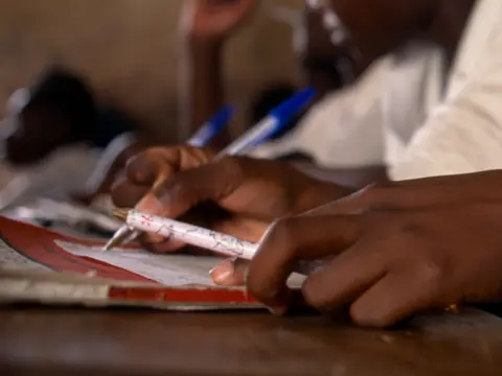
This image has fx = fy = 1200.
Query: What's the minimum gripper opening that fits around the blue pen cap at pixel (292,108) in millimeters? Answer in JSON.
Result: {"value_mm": 10}
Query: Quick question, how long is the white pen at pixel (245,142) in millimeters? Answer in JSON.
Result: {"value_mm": 142}
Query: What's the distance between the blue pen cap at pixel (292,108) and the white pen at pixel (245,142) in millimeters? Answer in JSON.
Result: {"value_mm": 47}
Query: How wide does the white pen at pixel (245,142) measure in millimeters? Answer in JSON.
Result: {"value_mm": 7}
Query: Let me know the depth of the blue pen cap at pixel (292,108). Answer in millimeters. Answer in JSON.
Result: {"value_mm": 654}
